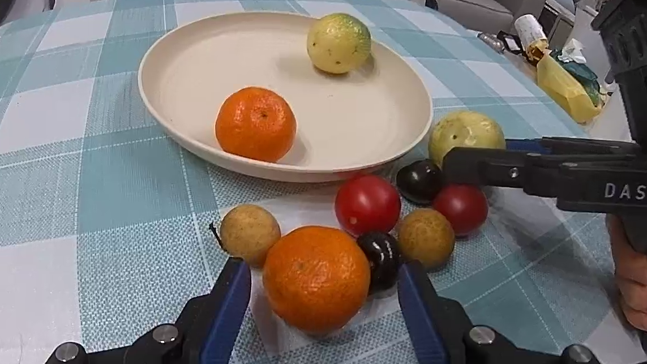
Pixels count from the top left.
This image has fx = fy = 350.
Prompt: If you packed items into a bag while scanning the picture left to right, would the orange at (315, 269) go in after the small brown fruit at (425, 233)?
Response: no

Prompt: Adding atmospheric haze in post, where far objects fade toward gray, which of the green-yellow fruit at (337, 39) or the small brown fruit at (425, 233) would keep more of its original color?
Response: the small brown fruit

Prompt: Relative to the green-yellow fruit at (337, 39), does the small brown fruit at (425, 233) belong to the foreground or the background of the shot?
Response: the foreground

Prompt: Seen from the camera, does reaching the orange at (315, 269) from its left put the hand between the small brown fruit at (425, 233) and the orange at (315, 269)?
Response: no

